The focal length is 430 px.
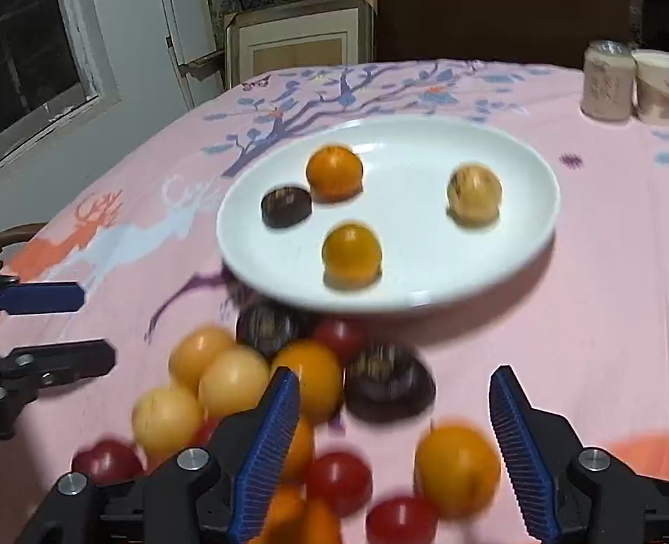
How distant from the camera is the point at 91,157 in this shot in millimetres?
1294

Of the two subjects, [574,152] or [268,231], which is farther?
[574,152]

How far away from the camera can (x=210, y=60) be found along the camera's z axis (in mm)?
1597

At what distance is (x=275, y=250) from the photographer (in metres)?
0.322

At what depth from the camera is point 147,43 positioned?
52.46 inches

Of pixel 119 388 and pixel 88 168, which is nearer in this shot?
pixel 119 388

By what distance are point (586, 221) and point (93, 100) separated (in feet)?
5.122

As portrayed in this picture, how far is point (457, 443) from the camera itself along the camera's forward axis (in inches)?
6.32

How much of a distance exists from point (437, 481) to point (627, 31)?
4.523 ft

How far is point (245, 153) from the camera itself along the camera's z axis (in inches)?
19.54

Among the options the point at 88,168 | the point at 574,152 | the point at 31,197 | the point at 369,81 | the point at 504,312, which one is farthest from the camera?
the point at 88,168

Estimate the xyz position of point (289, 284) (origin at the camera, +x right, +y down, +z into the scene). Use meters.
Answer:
(-0.030, 0.008, 0.289)

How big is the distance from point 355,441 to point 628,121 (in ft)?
1.582

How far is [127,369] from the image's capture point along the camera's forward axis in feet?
0.892

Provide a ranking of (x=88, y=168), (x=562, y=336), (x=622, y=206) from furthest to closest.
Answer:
(x=88, y=168) → (x=622, y=206) → (x=562, y=336)

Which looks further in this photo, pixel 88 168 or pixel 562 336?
pixel 88 168

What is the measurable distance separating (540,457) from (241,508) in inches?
2.30

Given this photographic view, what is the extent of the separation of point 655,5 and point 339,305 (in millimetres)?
1267

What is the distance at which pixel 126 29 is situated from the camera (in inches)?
48.93

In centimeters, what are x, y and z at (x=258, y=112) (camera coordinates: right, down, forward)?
(-11.7, -23.4, 60.6)

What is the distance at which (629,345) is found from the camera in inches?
7.82

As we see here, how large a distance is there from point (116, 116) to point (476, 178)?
1.457 metres

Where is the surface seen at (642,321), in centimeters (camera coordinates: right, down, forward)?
(18.1, 3.1, 20.8)
